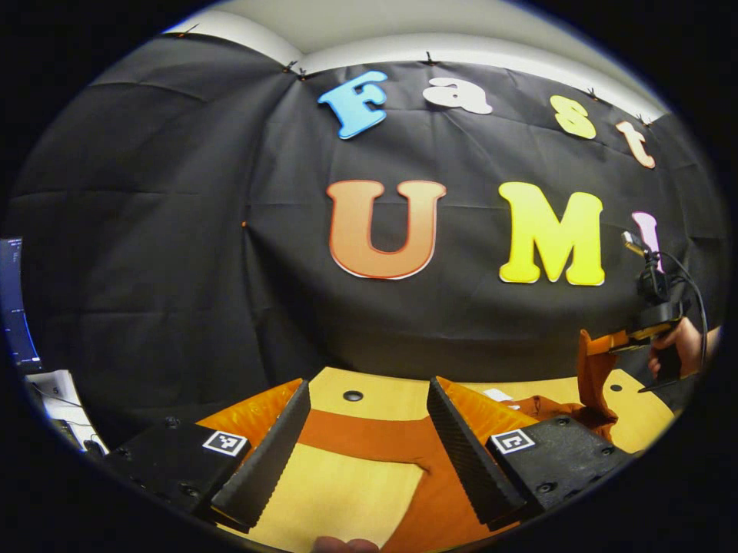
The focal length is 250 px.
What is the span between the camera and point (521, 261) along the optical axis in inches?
21.46

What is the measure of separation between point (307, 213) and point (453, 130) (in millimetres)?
523

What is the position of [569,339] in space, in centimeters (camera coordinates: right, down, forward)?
(57.3, 20.1, 50.9)

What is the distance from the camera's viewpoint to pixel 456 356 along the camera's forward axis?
1.999 ft

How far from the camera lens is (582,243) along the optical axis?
1.597 ft

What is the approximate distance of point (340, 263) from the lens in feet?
2.126

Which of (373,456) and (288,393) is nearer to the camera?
(288,393)

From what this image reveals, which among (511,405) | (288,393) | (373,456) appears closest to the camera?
(288,393)

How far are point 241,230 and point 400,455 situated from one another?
0.761 metres

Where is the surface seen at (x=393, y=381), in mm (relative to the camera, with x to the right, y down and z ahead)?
(70, 347, 654)

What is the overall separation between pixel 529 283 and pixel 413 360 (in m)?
0.399

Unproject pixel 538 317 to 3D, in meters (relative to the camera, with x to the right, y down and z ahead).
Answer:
(0.448, 0.122, 0.530)

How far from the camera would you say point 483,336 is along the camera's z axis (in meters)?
0.576

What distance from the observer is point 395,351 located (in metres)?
0.655

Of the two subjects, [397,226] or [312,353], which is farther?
[312,353]

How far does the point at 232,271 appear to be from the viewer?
63.5 centimetres

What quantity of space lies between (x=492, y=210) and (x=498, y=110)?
16.88 inches

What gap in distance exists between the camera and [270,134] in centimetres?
66.2

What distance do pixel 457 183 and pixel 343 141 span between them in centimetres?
38.5

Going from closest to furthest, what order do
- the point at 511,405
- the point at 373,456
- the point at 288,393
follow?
the point at 288,393 → the point at 373,456 → the point at 511,405

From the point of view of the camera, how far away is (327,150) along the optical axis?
675mm

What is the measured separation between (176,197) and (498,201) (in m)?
0.856

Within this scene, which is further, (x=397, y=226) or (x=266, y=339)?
(x=266, y=339)
